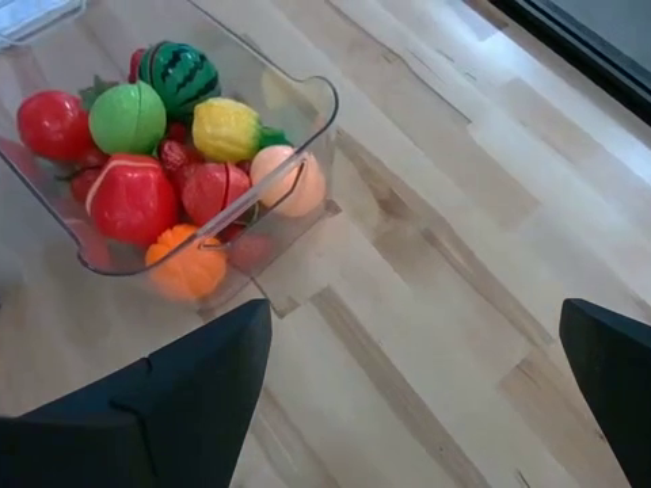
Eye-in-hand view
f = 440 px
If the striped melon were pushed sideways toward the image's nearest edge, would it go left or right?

left

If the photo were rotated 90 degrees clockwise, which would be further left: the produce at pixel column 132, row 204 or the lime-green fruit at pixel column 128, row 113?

the produce

